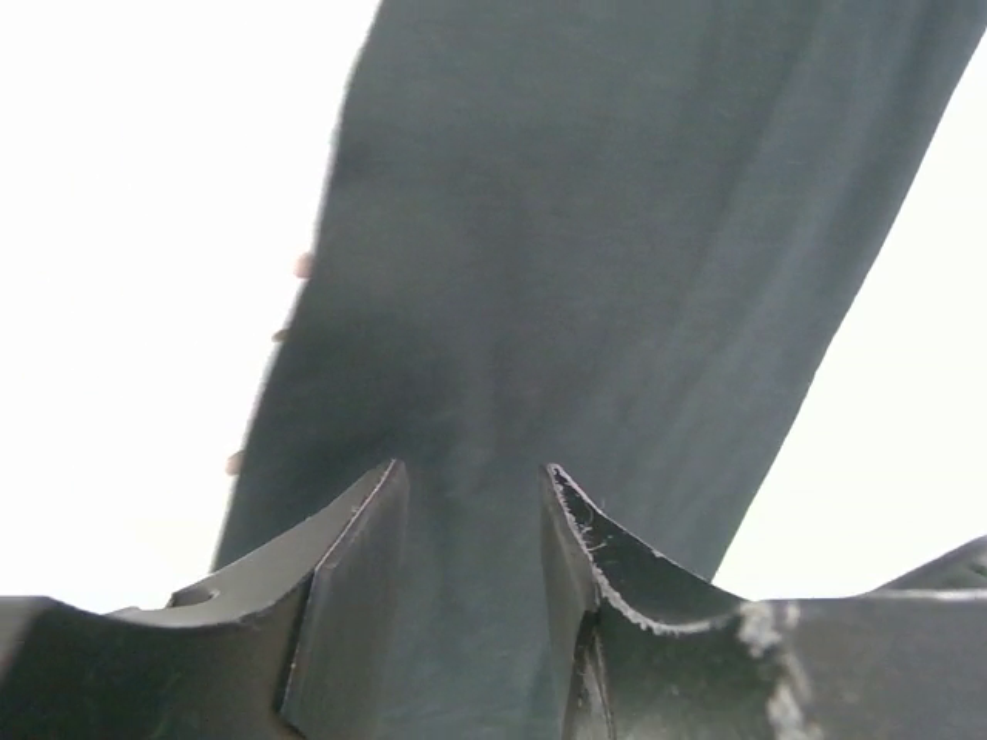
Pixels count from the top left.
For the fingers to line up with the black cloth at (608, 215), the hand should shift 0.041 m right.
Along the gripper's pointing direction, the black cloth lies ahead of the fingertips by 0.079 m.
